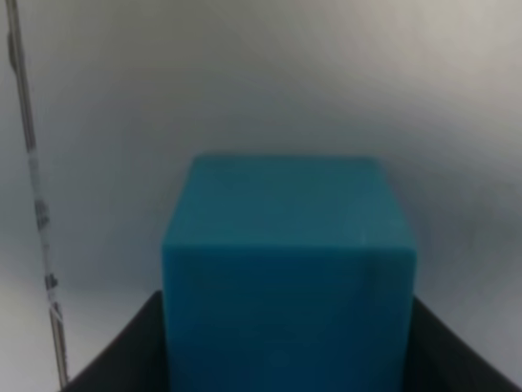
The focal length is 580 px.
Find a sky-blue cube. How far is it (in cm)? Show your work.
Pixel: (287, 273)
Endpoints: (163, 276), (414, 276)
Apparent size = 414 − 163 = 251 px
True size ≈ 4.1 cm
Depth = focal length × true size ÷ apparent size = 580 × 4.1 ÷ 251 = 9.5 cm
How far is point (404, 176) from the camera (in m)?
0.132
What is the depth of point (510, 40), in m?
0.120
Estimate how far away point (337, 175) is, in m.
0.121
